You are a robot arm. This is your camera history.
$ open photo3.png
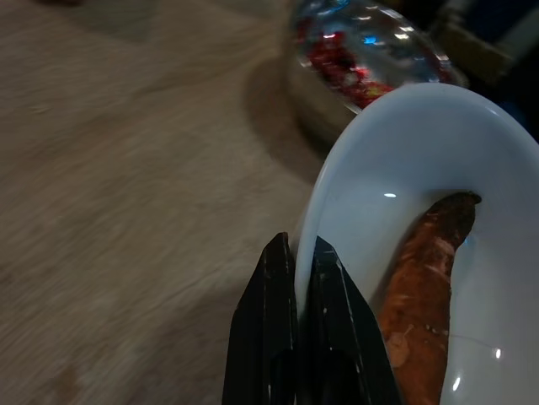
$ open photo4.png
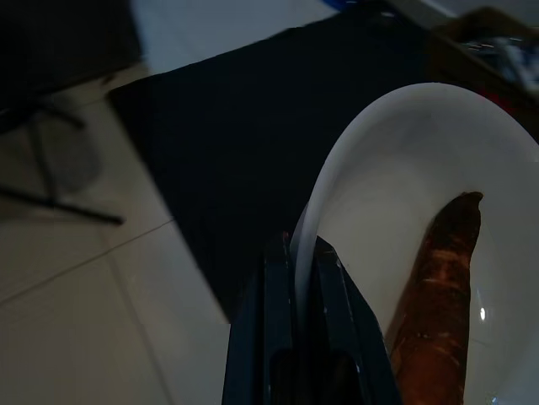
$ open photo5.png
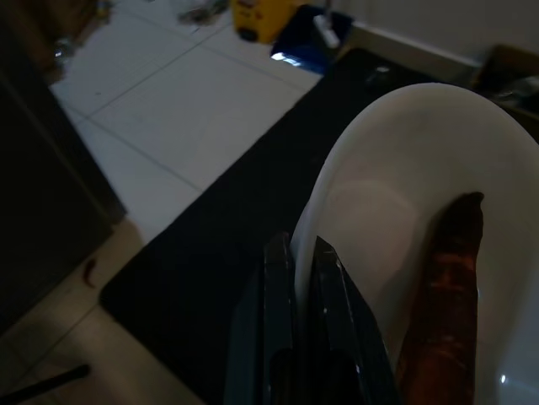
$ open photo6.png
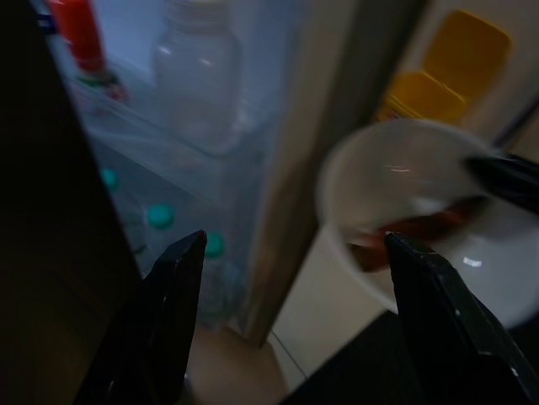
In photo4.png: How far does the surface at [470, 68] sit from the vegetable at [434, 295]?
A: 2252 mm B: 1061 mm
B
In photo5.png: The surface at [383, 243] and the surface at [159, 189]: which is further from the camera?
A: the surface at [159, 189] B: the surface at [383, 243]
A
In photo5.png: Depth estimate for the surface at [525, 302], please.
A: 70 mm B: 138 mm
B
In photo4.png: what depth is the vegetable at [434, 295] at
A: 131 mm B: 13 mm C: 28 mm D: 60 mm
A
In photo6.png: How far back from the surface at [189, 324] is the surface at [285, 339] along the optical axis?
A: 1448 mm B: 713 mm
B
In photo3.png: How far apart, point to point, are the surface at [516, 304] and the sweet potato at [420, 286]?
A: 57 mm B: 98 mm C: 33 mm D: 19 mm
A
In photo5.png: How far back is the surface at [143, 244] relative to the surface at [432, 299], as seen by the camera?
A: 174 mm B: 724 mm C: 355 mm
B
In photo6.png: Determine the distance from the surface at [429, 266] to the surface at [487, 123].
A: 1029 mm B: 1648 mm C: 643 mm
A
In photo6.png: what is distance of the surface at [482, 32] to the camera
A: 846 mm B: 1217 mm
A
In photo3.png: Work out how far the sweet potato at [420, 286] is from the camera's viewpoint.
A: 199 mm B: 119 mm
B
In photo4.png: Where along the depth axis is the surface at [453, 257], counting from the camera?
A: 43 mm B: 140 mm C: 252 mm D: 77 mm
B
